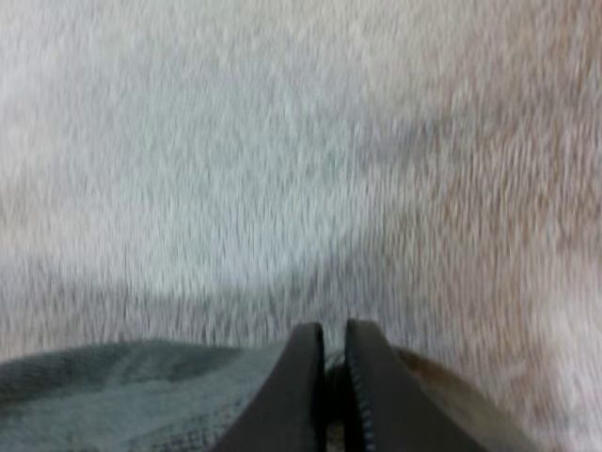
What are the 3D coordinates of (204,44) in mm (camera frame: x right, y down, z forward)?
(-48, -88, 267)

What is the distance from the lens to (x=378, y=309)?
0.775 feet

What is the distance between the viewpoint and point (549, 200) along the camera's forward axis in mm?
206

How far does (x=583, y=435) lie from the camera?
202mm

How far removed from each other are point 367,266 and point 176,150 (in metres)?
0.111

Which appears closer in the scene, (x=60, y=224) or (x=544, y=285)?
(x=544, y=285)

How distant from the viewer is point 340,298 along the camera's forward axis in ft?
0.801

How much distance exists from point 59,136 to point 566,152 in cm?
25.5

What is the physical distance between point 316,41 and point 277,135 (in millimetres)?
42

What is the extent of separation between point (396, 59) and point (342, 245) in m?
0.078

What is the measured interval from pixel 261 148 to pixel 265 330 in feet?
0.273

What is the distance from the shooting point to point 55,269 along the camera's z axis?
0.323m

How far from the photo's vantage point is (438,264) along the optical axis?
0.734ft

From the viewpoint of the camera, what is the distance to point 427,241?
22.5cm

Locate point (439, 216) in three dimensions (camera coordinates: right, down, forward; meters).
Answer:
(0.051, -0.007, 0.222)

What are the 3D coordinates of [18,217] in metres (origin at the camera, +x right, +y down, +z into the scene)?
(-0.168, -0.010, 0.336)

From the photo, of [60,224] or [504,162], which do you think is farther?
[60,224]

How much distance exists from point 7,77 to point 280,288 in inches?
8.31

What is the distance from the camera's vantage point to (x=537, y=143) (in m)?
0.205

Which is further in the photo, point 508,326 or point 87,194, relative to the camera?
point 87,194

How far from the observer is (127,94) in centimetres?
29.0
